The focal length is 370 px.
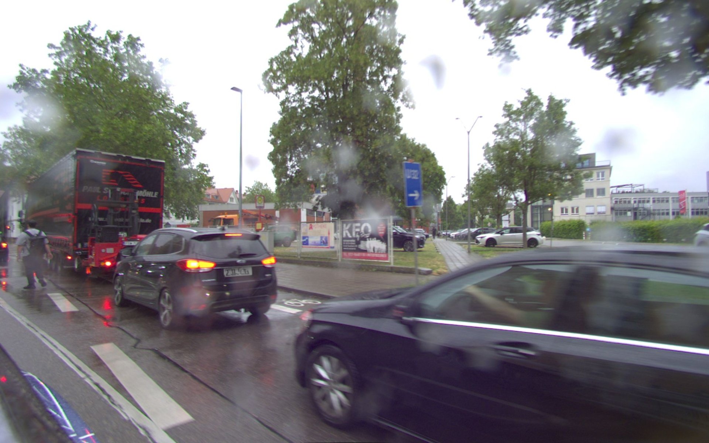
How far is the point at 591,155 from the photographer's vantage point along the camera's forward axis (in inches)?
789

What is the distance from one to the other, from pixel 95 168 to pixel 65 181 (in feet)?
2.91

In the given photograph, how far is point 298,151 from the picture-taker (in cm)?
1679

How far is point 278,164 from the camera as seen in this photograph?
16755 millimetres

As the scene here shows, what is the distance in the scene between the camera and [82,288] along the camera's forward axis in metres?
10.9

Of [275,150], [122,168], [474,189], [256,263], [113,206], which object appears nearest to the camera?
[256,263]

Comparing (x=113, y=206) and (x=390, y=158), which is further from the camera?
(x=390, y=158)

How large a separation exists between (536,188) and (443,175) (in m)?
17.6

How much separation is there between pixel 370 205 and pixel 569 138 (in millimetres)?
11153

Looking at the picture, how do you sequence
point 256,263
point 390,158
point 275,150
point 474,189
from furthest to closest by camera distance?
point 474,189, point 275,150, point 390,158, point 256,263

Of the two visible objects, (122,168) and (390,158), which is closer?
(122,168)

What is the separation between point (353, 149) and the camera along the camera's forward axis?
1630cm

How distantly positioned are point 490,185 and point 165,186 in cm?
1763

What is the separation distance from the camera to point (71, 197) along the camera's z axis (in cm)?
1121

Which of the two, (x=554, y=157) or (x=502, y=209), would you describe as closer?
(x=554, y=157)

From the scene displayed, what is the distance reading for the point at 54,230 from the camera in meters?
10.9

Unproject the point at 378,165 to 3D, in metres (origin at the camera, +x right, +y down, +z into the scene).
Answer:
(1.25, -2.26, 15.47)

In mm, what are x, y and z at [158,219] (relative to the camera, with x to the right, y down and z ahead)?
(-6705, -46, 12945)

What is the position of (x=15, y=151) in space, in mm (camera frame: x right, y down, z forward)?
(-50213, -10138, 55485)

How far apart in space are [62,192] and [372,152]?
423 inches

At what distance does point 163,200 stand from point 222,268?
8940 millimetres

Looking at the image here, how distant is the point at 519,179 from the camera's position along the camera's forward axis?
19.8 metres

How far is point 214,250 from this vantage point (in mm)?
5813
